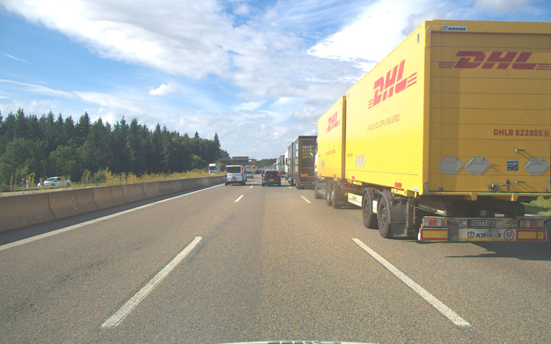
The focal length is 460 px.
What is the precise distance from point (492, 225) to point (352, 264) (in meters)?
2.89

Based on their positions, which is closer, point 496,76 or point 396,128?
point 496,76

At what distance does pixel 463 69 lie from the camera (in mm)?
8002

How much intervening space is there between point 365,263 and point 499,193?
8.60ft

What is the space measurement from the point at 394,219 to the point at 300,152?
25.2m

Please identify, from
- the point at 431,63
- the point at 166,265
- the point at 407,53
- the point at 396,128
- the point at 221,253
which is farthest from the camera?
the point at 396,128

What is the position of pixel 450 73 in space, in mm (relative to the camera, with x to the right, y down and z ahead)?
(2941, -1574, 7996)

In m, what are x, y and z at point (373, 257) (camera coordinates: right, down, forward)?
(1.65, 1.49, 8.21)

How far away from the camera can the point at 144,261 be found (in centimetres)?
769

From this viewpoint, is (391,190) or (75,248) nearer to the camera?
(75,248)

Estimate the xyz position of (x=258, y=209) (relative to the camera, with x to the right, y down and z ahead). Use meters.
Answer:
(-0.80, 1.48, 17.69)

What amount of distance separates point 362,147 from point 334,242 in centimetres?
407

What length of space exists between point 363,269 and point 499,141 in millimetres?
3276

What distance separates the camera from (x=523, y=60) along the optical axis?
317 inches

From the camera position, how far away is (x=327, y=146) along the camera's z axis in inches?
830

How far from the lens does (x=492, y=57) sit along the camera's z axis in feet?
26.4

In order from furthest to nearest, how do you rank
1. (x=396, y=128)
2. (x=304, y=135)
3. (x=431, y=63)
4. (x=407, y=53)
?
(x=304, y=135) > (x=396, y=128) > (x=407, y=53) > (x=431, y=63)

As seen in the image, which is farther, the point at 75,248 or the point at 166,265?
the point at 75,248

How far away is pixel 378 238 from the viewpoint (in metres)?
10.6

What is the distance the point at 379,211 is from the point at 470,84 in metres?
4.38

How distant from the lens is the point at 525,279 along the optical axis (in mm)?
6673

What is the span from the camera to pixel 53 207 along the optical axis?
1410 cm

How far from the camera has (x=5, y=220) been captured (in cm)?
1142
